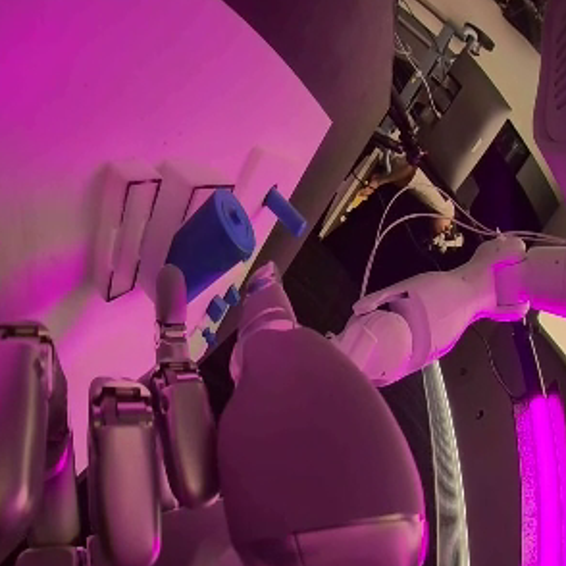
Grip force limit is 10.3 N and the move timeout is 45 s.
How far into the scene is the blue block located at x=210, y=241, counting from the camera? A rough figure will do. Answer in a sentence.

The photo places the blue block located at x=210, y=241 at a depth of 5 inches.

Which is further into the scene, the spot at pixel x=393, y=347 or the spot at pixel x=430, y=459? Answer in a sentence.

When the spot at pixel x=393, y=347 and the spot at pixel x=430, y=459 are compared by camera distance, the farther is the spot at pixel x=430, y=459.

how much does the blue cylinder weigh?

Can't tell its weight from a photo.

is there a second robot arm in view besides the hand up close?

Yes, a white one.

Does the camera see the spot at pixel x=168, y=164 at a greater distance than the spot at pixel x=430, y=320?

no

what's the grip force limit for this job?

10.3 N

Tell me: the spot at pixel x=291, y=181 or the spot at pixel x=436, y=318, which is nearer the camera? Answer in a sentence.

Looking at the spot at pixel x=291, y=181 and the spot at pixel x=436, y=318, what sits nearer the lens is the spot at pixel x=291, y=181.

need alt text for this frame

A robot hand beside blue parts on a pale surface under magenta light, with a white robot arm at the right.

